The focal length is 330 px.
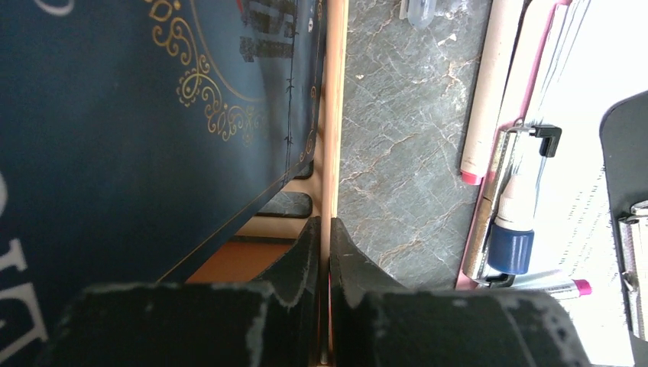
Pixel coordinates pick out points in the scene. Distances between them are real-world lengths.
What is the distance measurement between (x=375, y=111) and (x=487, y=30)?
63 millimetres

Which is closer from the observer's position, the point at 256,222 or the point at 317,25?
the point at 317,25

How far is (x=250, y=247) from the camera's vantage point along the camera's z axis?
0.19 meters

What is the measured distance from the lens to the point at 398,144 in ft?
0.58

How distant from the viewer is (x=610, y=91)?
159mm

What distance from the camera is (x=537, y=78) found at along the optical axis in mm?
157

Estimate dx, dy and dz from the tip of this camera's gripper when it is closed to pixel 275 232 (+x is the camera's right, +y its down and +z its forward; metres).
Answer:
(-0.029, 0.009, 0.044)

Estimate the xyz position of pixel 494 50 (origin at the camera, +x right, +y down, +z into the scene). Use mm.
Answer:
(76, -62, 151)

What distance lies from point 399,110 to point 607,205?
0.13 m

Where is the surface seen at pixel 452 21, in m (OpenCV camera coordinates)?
(0.058, -0.077, 0.155)

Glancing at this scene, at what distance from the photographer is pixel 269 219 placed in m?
0.19

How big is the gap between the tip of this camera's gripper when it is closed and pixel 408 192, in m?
0.06

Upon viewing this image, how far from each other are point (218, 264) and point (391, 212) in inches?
3.97

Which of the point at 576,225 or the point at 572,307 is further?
the point at 572,307

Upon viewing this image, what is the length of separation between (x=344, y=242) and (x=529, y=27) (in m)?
0.13

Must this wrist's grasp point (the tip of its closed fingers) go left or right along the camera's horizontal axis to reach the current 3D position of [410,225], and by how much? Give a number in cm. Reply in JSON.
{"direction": "right", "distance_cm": 4.9}

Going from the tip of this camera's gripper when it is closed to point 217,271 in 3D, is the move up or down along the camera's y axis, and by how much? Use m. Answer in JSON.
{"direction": "down", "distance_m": 0.029}

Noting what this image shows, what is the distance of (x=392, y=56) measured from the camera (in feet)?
0.53

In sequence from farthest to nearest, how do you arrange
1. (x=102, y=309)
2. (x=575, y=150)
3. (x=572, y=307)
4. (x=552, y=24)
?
(x=572, y=307) > (x=575, y=150) > (x=552, y=24) > (x=102, y=309)

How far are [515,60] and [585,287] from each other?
0.13 meters

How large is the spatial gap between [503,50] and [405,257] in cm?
12.1

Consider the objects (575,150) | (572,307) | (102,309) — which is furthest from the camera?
(572,307)

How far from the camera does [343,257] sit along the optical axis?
0.10 metres

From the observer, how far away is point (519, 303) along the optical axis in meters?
0.03

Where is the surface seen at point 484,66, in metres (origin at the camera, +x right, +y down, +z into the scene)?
(0.074, -0.056, 0.156)

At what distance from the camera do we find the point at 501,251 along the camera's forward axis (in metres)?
0.17

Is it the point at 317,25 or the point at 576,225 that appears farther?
the point at 576,225
